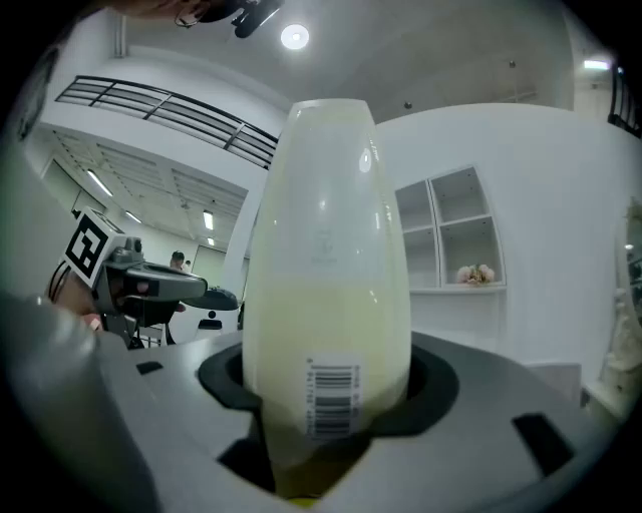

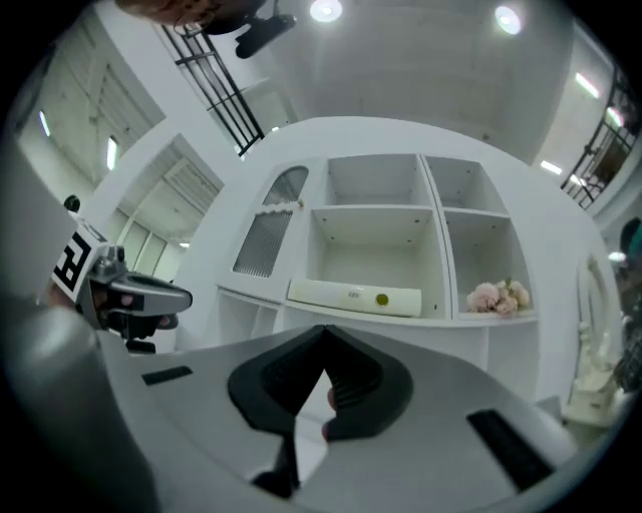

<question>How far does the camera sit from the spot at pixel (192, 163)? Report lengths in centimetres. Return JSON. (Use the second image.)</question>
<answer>{"estimate_cm": 137.1}</answer>
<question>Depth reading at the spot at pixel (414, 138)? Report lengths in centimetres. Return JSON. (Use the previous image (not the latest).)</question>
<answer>{"estimate_cm": 112.2}</answer>
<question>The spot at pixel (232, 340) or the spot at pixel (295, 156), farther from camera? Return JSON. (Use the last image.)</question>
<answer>{"estimate": "spot at pixel (295, 156)"}</answer>
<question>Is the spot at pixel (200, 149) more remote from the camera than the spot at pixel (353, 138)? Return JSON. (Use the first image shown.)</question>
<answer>{"estimate": true}</answer>
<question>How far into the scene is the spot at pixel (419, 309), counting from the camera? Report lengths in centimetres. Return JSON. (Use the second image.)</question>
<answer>{"estimate_cm": 28.1}</answer>
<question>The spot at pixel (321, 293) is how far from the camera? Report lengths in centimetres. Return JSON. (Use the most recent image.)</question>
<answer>{"estimate_cm": 36.0}</answer>
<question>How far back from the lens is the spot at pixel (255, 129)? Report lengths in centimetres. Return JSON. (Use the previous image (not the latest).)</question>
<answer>{"estimate_cm": 205.5}</answer>
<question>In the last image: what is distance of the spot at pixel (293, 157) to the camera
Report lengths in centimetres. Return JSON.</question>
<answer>{"estimate_cm": 123.1}</answer>
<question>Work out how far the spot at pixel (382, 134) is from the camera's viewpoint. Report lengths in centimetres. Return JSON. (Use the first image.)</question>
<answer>{"estimate_cm": 149.2}</answer>
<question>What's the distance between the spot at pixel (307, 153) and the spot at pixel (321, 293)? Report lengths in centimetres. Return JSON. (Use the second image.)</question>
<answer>{"estimate_cm": 127.7}</answer>
